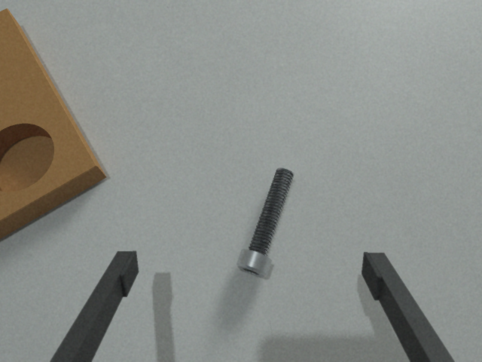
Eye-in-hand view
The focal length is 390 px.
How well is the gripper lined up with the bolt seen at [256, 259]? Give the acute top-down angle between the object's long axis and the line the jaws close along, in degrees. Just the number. 70
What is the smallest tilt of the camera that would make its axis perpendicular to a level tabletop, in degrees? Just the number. 22
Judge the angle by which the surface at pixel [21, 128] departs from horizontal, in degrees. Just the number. 90
